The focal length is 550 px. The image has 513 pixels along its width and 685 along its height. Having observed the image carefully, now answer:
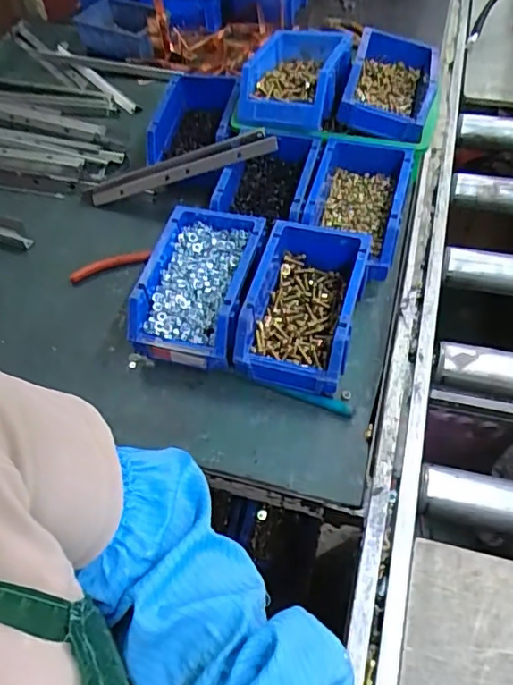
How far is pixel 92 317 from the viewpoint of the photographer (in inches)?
23.77

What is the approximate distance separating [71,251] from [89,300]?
88 mm

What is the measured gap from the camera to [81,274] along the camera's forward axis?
0.633 meters

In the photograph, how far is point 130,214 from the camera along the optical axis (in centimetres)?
71.2

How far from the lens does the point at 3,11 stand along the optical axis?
4.918 ft

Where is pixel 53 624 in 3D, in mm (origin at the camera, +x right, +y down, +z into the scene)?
(-84, 116, 225)

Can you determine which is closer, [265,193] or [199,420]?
[199,420]

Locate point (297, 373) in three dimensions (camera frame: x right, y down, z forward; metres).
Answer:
(0.038, 0.029, 0.507)

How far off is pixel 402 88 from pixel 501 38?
39.5cm

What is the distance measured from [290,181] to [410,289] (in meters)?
0.203

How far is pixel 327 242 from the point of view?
571mm

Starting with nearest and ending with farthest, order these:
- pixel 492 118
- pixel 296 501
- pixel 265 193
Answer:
1. pixel 296 501
2. pixel 265 193
3. pixel 492 118

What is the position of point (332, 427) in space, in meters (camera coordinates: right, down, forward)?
(0.071, 0.079, 0.510)

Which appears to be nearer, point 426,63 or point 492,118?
point 426,63

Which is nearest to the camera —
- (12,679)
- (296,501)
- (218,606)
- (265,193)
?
(12,679)

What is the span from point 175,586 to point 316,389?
24.7cm

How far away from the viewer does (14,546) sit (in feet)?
0.729

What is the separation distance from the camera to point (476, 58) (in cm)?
97.8

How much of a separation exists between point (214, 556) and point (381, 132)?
1.712ft

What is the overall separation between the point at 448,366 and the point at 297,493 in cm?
23.8

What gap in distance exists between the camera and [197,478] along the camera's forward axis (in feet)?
1.265

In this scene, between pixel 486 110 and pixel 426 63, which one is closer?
pixel 426 63

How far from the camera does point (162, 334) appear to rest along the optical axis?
0.532 m
